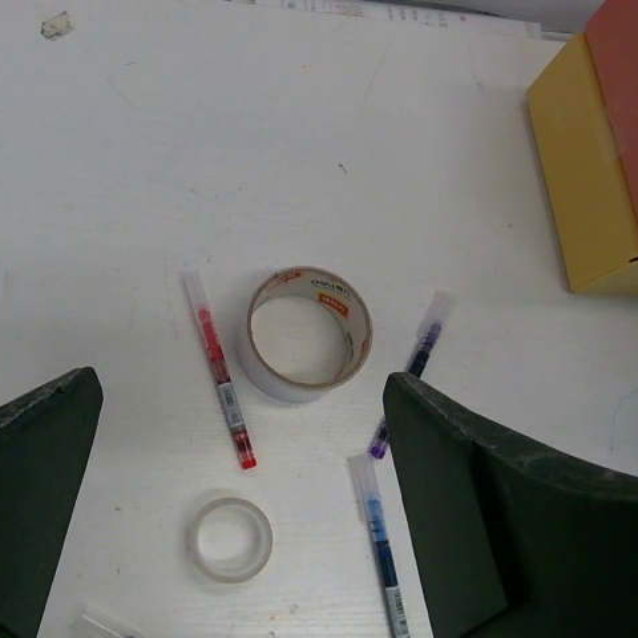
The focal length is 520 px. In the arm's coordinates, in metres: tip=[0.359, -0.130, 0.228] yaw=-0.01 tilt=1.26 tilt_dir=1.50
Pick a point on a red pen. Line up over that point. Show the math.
Red pen: pixel (229, 399)
Going straight down, the gripper lands at: (193, 463)
Error right in the picture ≈ 0.022 m
Error up in the picture ≈ 0.041 m
Picture right, in the arm's axes = (cos(yaw), sin(yaw)) = (cos(-0.01), sin(-0.01)) = (1.000, -0.010)
Picture up, in the arm's axes = (-sin(yaw), cos(yaw)) = (0.010, 1.000)
Move = error right * picture right + error up * picture up = 0.022 * (1.000, -0.010) + 0.041 * (0.010, 1.000) = (0.022, 0.041) m
Target = tip + move = (0.359, -0.130) + (0.022, 0.041) = (0.381, -0.089) m
Length of the move = sqrt(0.022^2 + 0.041^2) = 0.047 m
Already lined up (within 0.02 m)? 0.047 >= 0.02, so no
